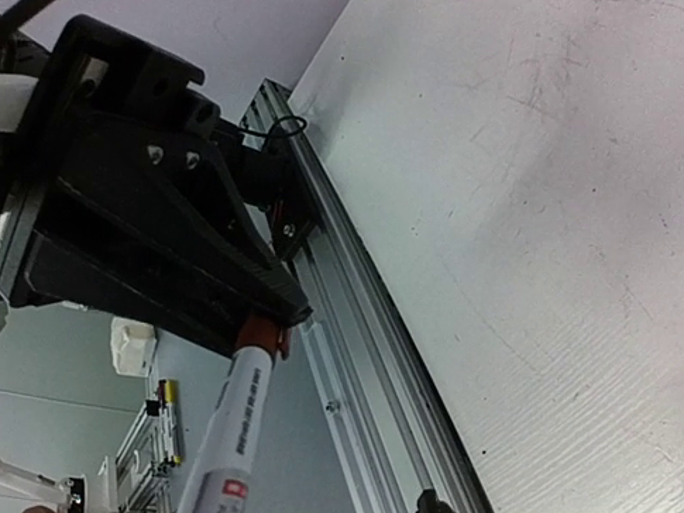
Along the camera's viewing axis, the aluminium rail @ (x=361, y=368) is 0.380 metres out.
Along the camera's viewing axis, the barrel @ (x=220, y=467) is 0.076 metres out.
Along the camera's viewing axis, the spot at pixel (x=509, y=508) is 0.251 metres out.
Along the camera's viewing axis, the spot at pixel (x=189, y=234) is 0.128 metres out.
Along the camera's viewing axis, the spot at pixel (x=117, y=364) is 0.834 metres out.
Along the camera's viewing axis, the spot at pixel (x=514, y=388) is 0.277 metres out.
